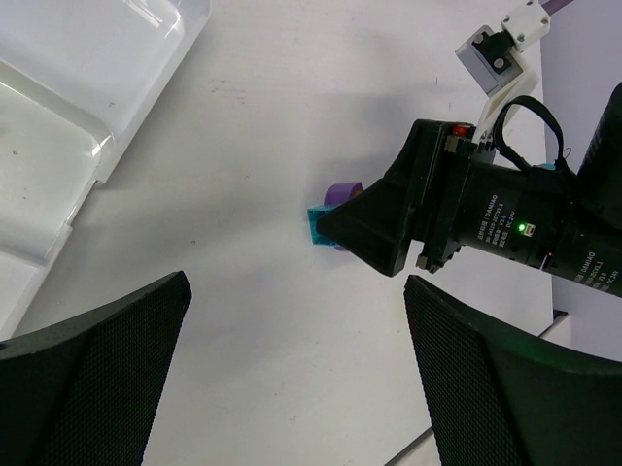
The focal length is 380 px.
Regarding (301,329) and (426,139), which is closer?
(426,139)

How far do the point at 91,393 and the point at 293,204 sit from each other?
243 millimetres

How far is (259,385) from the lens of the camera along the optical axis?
0.30 m

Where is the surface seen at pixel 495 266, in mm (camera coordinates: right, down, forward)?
(259, 43, 529)

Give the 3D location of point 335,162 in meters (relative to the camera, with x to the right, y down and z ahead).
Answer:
(0.024, -0.066, 0.345)

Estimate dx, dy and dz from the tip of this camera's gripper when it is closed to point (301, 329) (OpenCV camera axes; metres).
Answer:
(-0.001, 0.063, 0.179)

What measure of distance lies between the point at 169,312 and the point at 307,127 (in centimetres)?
23.0

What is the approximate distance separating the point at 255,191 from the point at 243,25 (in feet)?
0.41

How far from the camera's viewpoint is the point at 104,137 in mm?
227

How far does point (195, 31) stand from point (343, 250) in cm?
21.0

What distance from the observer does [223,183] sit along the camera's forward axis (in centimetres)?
28.0

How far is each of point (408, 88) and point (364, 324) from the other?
9.88 inches

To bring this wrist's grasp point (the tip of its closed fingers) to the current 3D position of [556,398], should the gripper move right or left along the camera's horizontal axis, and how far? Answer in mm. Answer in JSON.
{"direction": "right", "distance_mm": 44}

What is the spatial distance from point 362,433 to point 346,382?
62mm

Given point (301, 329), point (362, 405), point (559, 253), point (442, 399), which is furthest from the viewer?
point (362, 405)

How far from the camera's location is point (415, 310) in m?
0.14

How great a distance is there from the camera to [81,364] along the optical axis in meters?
0.08

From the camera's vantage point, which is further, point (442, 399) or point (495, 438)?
point (442, 399)

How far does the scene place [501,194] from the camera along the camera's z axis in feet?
0.70

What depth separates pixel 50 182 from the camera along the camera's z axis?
212 mm

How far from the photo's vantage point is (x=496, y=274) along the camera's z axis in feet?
1.75

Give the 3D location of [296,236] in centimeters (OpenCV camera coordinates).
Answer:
(-1.1, 0.1, 32.1)

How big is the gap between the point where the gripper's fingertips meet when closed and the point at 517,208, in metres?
0.14

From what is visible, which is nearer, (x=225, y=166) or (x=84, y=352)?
(x=84, y=352)

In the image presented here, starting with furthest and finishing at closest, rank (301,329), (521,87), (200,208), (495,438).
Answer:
(301,329)
(200,208)
(521,87)
(495,438)

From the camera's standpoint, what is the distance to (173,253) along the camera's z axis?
0.851 ft

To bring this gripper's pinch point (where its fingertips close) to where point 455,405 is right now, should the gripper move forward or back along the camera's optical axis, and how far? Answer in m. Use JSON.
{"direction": "back", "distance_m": 0.051}
